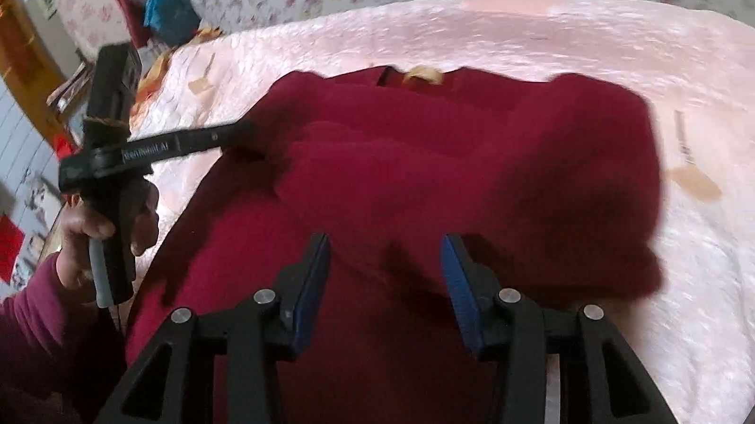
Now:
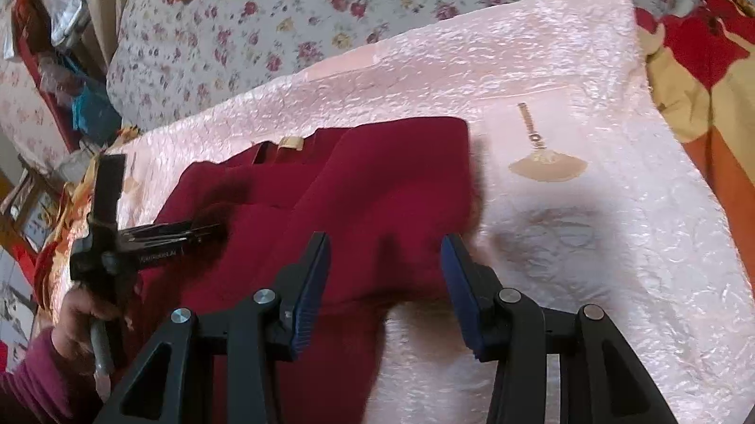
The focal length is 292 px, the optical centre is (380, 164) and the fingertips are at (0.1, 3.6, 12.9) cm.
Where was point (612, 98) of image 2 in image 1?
[751, 139]
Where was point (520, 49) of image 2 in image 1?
[688, 57]
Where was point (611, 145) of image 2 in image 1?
[742, 184]
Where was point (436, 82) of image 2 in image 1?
[607, 58]
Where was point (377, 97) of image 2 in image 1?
[541, 52]
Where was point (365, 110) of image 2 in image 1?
[523, 62]
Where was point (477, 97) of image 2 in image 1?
[642, 88]
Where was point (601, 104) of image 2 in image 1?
[741, 142]
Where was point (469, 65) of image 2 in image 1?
[643, 53]
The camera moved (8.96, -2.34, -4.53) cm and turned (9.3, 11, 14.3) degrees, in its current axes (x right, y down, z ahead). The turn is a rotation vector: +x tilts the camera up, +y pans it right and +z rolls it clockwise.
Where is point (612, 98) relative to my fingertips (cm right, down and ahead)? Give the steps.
Match in image 1: (751, 139)
Lens distortion: too large to triangulate
Depth by eye ≈ 21.1 cm
Right of the camera ≈ 22.5 cm
Down from the camera ≈ -6.5 cm
From the fingertips = (right, down, depth) - fingertips = (22.5, -6.5, 21.1) - (0.1, 3.6, 12.9) = (22.4, -10.1, 8.2) cm
Is that point where the fingertips would close? no
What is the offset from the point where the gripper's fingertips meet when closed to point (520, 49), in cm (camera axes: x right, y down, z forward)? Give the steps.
Match in image 1: (688, 57)
Lens distortion: too large to triangulate
Depth by eye ≈ 25.8 cm
Right of the camera ≈ 14.3 cm
Down from the camera ≈ -11.8 cm
From the fingertips = (right, down, depth) - fingertips = (14.3, -11.8, 25.8) - (0.1, 3.6, 12.9) = (14.2, -15.4, 12.9) cm
Is that point where the fingertips would close? no
